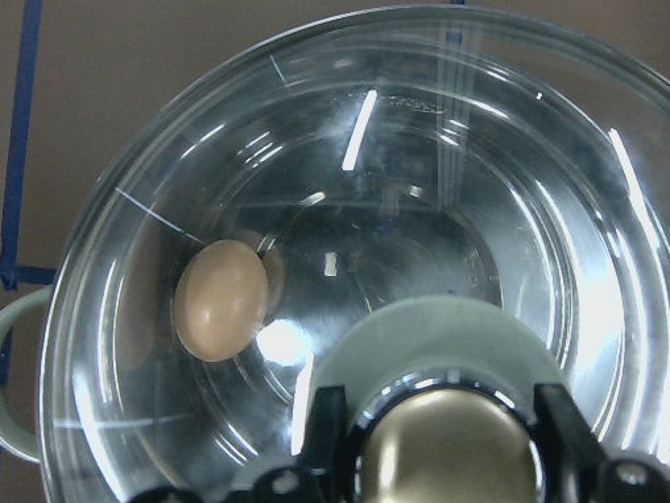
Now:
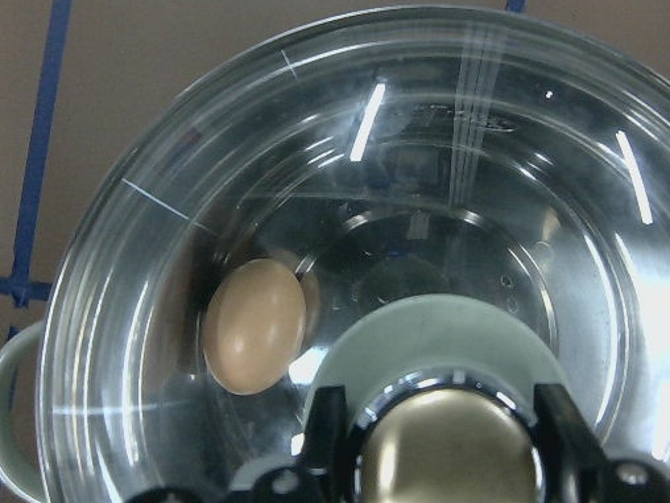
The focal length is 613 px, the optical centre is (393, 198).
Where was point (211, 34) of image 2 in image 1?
[174, 29]
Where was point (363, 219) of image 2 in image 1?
[320, 197]
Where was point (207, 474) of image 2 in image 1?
[182, 431]
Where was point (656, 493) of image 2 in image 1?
on the gripper
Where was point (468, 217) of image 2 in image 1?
[416, 192]
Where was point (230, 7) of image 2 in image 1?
[191, 2]
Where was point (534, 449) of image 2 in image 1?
moved
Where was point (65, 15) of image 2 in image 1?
[36, 15]
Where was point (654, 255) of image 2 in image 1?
[574, 222]
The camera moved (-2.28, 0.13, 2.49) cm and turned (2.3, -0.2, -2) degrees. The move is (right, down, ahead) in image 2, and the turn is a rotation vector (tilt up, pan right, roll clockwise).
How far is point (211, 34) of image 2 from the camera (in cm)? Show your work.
Same point in image 1: (174, 29)
Lens distortion: small
Corrected for the turn = (174, 29) rotated by (-2.3, 0.2, 2) degrees = (184, 48)
Disparity in x = 184 - 211 = -27 px
Pixels from centre = 184 - 393 = -209 px
Depth = (focal length * move right - pixels from centre * move ahead) / disparity = (613 * (-2.28) - (-209) * 2.49) / (-27) = (-1397.64 - (-520.41)) / (-27) = -877.23 / (-27) = 32.5 cm
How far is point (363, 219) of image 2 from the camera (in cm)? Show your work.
Same point in image 1: (320, 197)
Lens distortion: small
Corrected for the turn = (320, 197) rotated by (-2.3, 0.2, 2) degrees = (322, 219)
Disparity in x = 322 - 363 = -41 px
Pixels from centre = 322 - 393 = -71 px
Depth = (focal length * move right - pixels from centre * move ahead) / disparity = (613 * (-2.28) - (-71) * 2.49) / (-41) = (-1397.64 - (-176.79)) / (-41) = -1220.85 / (-41) = 29.8 cm
